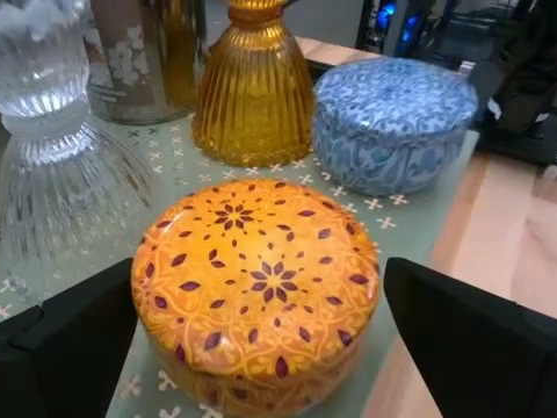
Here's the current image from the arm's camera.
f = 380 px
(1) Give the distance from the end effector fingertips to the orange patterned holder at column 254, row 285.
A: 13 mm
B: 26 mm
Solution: B: 26 mm
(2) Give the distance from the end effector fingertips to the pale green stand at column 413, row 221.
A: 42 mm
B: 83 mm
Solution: B: 83 mm
